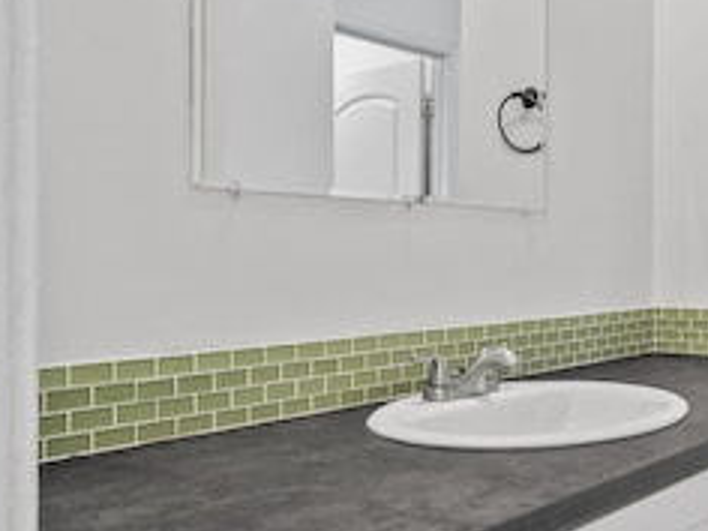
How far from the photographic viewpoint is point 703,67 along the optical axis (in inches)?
81.4

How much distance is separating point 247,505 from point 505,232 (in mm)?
969

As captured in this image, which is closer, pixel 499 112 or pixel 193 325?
pixel 193 325

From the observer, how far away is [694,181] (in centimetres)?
208

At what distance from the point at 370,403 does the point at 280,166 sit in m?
0.41

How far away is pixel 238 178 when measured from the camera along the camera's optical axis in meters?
1.41

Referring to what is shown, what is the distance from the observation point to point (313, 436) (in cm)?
132

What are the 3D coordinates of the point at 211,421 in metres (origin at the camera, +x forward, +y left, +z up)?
(1.36, 0.18, -0.22)

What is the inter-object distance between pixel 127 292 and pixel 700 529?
824 millimetres

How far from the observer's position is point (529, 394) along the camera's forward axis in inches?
62.1

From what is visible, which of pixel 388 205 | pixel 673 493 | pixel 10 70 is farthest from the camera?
pixel 388 205

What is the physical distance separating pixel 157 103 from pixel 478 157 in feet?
2.14

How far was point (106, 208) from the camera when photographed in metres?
1.29

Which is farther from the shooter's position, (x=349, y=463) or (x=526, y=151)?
(x=526, y=151)

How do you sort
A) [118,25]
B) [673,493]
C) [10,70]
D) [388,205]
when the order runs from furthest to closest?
[388,205] > [118,25] > [673,493] > [10,70]

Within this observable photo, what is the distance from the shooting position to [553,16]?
6.32 feet

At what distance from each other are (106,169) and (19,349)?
90cm

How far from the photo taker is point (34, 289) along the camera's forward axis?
424 mm

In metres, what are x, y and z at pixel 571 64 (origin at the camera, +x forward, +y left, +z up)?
(1.97, -0.48, 0.45)

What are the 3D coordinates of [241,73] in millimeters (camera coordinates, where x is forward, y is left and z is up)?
(1420, 152, 284)

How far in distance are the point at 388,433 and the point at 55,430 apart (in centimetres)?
40

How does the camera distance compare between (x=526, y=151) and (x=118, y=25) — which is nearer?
(x=118, y=25)

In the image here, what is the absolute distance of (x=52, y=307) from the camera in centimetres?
124
